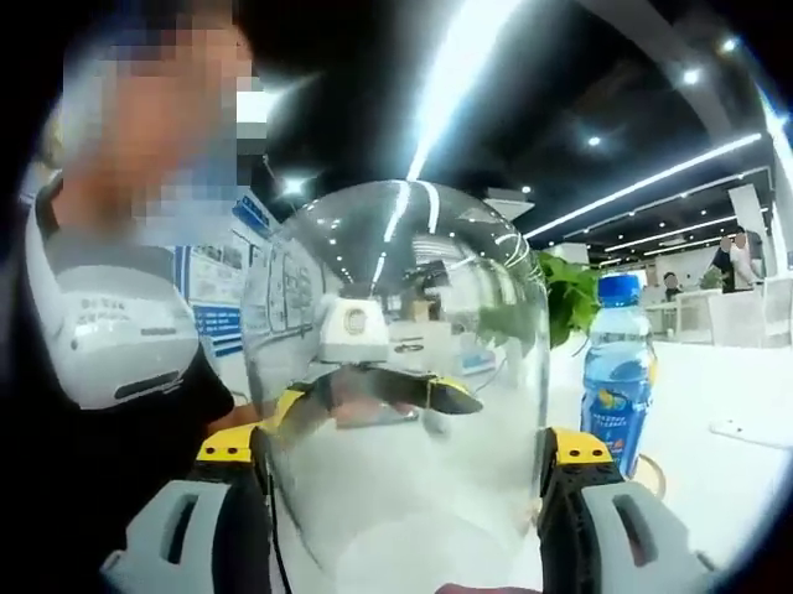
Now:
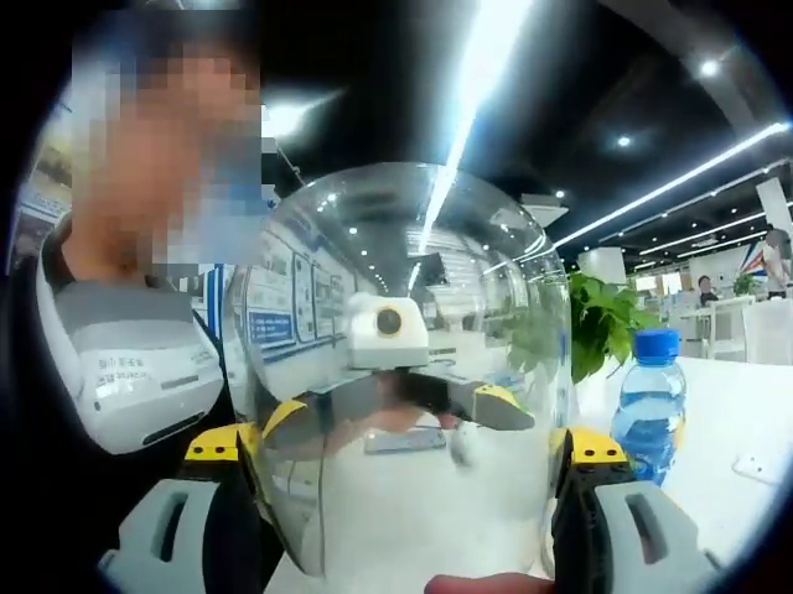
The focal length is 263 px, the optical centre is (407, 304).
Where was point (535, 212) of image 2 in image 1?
[500, 206]
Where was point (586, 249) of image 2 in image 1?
[551, 244]
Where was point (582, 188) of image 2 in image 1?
[550, 185]
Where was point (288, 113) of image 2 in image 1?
[264, 97]
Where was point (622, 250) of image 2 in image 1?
[587, 246]
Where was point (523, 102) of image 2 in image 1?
[498, 98]
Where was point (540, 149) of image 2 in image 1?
[511, 145]
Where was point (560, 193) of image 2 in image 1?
[527, 189]
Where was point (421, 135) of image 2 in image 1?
[393, 126]
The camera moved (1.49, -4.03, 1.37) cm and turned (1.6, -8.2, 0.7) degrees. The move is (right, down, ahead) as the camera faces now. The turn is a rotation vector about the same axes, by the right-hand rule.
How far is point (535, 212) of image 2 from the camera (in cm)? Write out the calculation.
Same point in image 1: (500, 206)
Lens distortion: too large to triangulate
Depth by eye ≈ 340.0 cm
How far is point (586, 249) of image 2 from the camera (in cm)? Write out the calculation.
Same point in image 1: (551, 244)
Lens distortion: too large to triangulate
Depth by eye ≈ 496.4 cm
